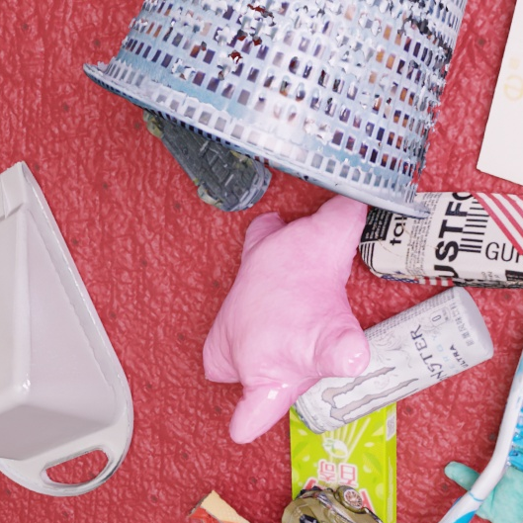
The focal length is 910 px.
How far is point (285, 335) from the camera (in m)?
0.611
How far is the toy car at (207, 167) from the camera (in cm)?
68.9
